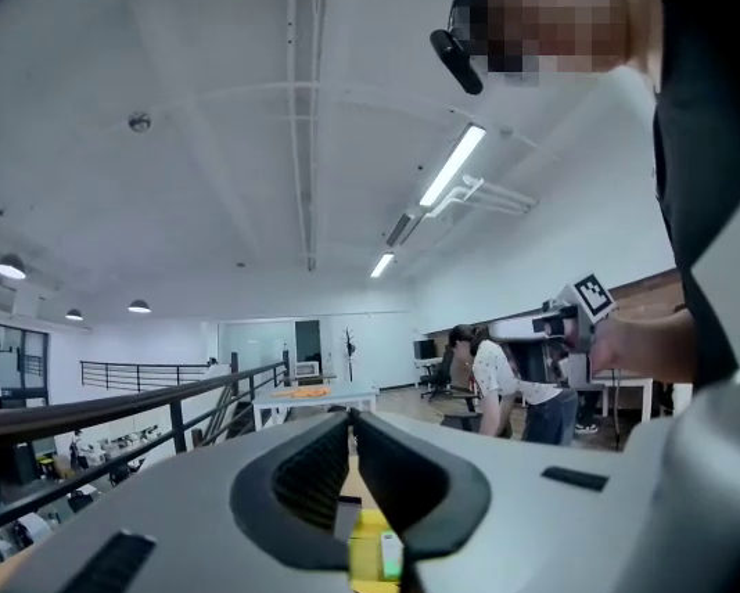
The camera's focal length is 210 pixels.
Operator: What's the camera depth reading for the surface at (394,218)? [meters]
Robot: 3.81
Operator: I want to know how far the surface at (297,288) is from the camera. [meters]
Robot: 5.42
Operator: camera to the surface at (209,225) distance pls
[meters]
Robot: 3.15
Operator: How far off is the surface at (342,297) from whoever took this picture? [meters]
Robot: 5.68
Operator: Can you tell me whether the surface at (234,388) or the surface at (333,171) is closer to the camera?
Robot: surface at (333,171)
